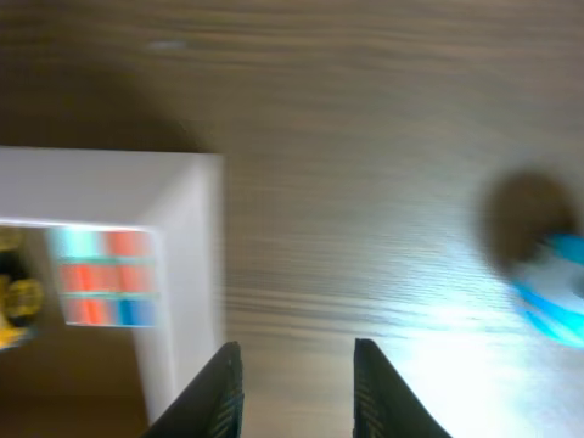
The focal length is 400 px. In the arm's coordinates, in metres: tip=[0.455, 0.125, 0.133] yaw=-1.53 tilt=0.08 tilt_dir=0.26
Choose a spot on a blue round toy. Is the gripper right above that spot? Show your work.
Blue round toy: at (583, 290)
Where the gripper would land: (292, 194)
Offset right in the image ≈ 0.140 m
Offset up in the image ≈ -0.032 m
Image right, in the arm's axes = (cos(yaw), sin(yaw)) = (cos(-1.53), sin(-1.53)) = (0.041, -0.999)
Image up, in the arm's axes = (-sin(yaw), cos(yaw)) = (0.999, 0.041)
Move = offset right × image right + offset up × image up = 0.140 × (0.041, -0.999) + (-0.032) × (0.999, 0.041) = (-0.026, -0.141) m
Goal = tip + move = (0.455, 0.125) + (-0.026, -0.141) = (0.429, -0.016) m
Distance to move = √((-0.026)² + (-0.141)²) = 0.143 m
Lined up (within 0.02 m)? 0.143 ≥ 0.02, so no
